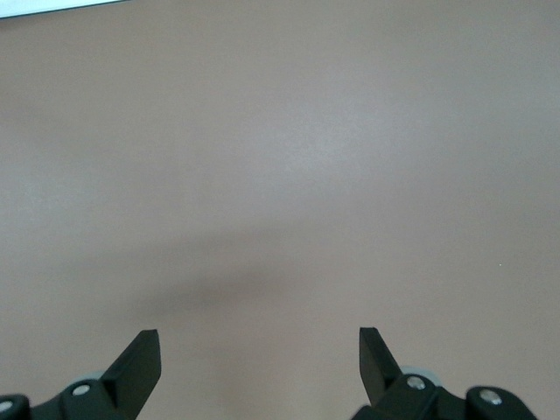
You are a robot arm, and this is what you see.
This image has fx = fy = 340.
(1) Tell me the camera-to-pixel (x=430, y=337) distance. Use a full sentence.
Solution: Pixel (x=430, y=337) lies at roughly 65.4 centimeters from the camera.
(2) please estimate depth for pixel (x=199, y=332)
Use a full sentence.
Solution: Relative to the camera, pixel (x=199, y=332) sits at a depth of 65.3 centimeters.
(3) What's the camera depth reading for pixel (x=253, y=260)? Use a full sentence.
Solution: The z-distance from the camera to pixel (x=253, y=260) is 64.4 centimeters.
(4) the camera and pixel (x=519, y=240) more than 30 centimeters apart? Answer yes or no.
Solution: yes
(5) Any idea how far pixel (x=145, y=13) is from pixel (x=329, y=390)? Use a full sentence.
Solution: The distance of pixel (x=145, y=13) from pixel (x=329, y=390) is about 79.2 centimeters.
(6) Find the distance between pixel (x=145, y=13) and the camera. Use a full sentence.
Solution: Measured from the camera, pixel (x=145, y=13) is 60.9 centimeters away.
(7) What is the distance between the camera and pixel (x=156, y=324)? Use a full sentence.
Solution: The distance between the lens and pixel (x=156, y=324) is 65.0 centimeters.
